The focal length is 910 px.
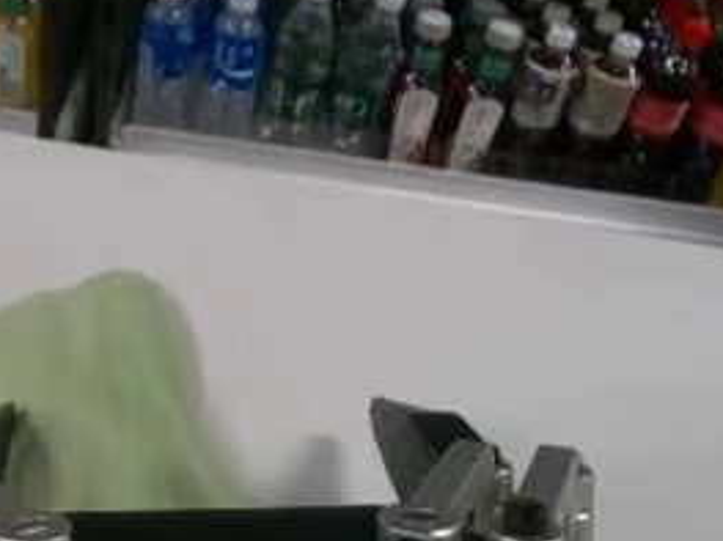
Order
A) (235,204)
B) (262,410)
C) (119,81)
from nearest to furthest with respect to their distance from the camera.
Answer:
(262,410) < (235,204) < (119,81)

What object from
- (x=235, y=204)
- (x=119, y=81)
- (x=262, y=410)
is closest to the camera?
(x=262, y=410)

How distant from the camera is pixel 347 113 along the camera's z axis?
1.10 meters

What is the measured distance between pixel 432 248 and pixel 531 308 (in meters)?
0.04

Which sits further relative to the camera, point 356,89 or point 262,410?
point 356,89

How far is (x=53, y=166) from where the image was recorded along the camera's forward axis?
0.30 metres

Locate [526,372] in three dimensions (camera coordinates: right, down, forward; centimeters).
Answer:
(4.6, 2.9, 27.9)

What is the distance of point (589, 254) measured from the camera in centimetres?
33.6

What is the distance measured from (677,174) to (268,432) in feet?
3.39

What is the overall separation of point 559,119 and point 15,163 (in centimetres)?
92.8

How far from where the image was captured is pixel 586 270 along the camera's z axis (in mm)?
328

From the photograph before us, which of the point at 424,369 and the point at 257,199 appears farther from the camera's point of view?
the point at 257,199

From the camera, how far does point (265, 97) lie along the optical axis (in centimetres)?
107.4

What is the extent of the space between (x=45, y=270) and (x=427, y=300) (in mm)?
118

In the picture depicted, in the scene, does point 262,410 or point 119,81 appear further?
point 119,81

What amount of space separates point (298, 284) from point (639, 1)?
1.01 m

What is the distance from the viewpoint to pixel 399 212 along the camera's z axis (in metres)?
0.33

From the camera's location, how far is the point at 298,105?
1081 mm

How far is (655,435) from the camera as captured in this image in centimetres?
27.2

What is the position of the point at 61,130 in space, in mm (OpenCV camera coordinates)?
(-333, -157, 973)

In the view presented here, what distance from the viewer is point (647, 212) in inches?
45.55

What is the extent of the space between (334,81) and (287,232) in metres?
0.81

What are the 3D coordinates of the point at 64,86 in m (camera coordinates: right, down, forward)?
(-0.322, -0.201, 0.946)
